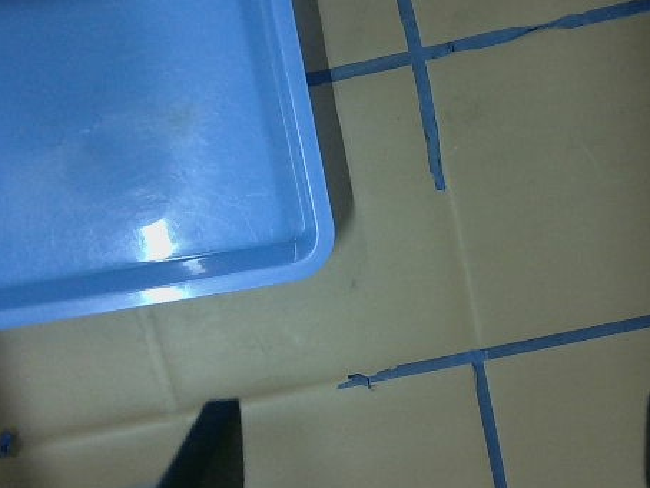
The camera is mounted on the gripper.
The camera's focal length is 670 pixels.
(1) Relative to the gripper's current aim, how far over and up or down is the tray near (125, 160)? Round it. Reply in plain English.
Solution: Approximately 21 centimetres to the left and 3 centimetres up.
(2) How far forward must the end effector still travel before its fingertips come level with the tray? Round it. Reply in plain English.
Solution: About 34 centimetres, forward only.
